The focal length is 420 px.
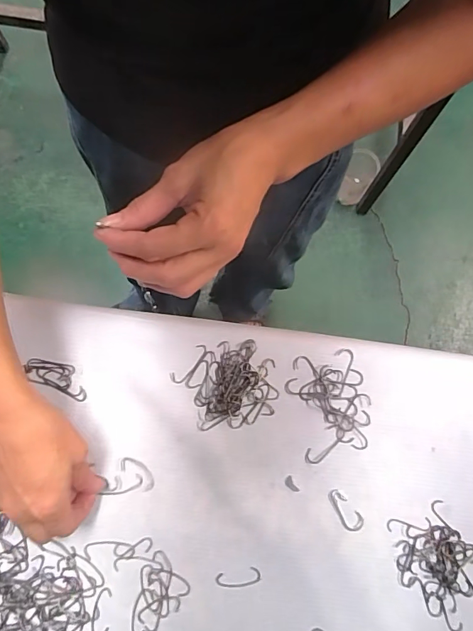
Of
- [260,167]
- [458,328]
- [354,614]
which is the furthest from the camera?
[458,328]

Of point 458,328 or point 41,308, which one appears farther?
point 458,328

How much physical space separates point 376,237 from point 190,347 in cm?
101.1

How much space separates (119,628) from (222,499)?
13.2cm

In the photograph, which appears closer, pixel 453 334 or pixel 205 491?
pixel 205 491

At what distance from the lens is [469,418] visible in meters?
0.369

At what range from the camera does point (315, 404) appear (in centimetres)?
37.3

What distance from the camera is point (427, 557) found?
13.59 inches

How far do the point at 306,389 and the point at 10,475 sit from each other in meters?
0.241

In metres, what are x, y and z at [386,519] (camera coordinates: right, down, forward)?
(0.129, 0.176, 0.352)

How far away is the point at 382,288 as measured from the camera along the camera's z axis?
120.7 cm

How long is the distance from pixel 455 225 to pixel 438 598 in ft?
3.854

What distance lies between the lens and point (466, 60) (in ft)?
0.888

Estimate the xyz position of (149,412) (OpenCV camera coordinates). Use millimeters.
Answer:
(-78, 87, 369)

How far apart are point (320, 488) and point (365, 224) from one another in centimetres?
103.6

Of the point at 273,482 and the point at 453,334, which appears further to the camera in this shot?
the point at 453,334

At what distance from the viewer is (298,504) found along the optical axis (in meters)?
0.352

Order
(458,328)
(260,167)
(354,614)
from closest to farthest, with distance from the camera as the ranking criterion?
1. (260,167)
2. (354,614)
3. (458,328)

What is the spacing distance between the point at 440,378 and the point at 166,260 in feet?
0.905

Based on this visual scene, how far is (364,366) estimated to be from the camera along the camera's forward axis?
1.238 feet

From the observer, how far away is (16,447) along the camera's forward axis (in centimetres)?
27.0

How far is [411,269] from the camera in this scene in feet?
4.032

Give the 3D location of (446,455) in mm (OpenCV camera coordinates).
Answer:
(187, 125, 365)
